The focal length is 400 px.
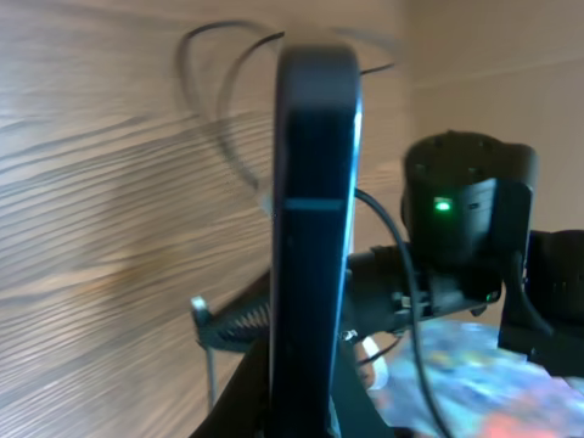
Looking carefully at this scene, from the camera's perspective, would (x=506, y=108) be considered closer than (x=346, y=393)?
No

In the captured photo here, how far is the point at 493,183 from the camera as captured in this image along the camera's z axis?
0.687 ft

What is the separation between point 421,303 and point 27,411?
0.991 ft

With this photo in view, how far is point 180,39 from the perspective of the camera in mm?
409

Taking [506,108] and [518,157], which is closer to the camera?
[518,157]

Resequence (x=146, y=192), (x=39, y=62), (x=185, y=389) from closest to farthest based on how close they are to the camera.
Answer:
(x=39, y=62) → (x=146, y=192) → (x=185, y=389)

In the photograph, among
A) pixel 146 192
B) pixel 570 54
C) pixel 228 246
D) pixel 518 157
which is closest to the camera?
pixel 518 157

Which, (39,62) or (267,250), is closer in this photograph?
(39,62)

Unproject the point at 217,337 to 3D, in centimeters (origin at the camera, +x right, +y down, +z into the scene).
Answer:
(-5.3, 8.3, 27.6)

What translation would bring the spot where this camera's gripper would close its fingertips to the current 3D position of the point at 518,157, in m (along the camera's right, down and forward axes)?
(0.128, -0.067, 0.123)

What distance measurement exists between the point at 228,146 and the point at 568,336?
36.8cm

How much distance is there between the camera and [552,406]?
38.45 inches

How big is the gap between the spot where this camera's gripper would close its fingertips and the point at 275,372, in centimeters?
3.4

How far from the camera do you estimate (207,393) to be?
441 mm

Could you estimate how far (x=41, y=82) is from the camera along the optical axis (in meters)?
0.299

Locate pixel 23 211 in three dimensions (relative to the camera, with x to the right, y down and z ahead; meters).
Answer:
(-0.202, -0.006, 0.289)

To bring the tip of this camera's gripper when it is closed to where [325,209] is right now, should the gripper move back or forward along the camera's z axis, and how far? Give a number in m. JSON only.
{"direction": "back", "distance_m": 0.043}

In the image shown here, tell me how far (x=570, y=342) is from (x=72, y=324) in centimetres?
35.0

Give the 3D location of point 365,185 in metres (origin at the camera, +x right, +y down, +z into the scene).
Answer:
(0.142, -0.065, 0.773)

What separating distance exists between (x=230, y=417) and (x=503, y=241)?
8.36 inches

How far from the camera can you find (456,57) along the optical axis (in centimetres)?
90.6

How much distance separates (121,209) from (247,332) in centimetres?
17.2

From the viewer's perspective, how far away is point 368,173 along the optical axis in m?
0.784

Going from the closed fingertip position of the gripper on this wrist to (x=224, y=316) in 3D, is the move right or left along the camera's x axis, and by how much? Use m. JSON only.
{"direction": "left", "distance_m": 0.043}

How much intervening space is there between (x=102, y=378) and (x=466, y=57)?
93.4 centimetres

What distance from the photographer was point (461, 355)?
1076 mm

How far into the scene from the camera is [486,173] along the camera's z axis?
8.38 inches
